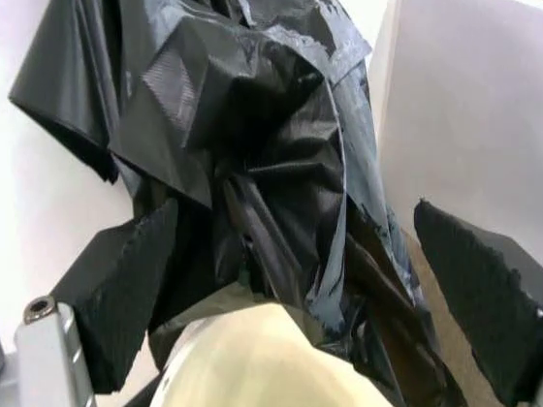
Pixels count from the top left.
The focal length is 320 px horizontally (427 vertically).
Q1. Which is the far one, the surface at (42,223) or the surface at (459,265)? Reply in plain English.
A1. It's the surface at (42,223).

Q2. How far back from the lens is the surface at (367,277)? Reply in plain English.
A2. 0.188 metres from the camera.

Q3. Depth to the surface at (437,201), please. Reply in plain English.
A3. 0.606 metres.

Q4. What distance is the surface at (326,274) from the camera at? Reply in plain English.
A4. Maybe 0.168 metres.

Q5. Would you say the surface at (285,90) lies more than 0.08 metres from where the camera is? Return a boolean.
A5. True

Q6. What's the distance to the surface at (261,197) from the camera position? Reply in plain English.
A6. About 0.182 metres.

